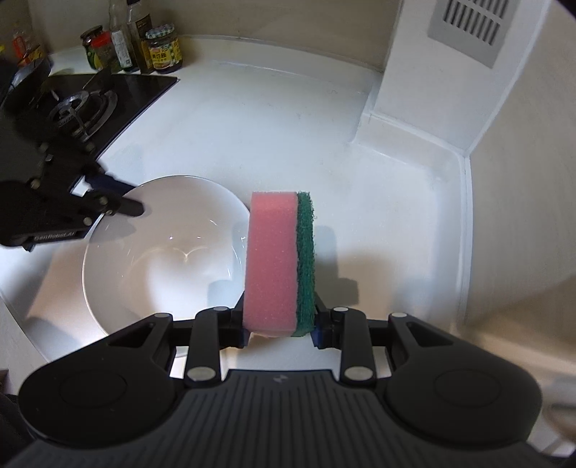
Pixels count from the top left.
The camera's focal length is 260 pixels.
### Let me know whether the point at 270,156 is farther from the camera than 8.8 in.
yes

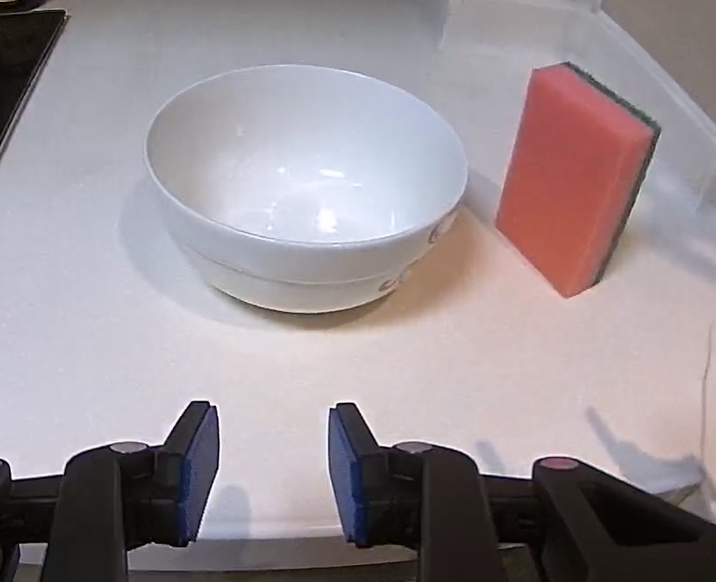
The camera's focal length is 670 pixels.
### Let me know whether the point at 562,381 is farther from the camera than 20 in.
no

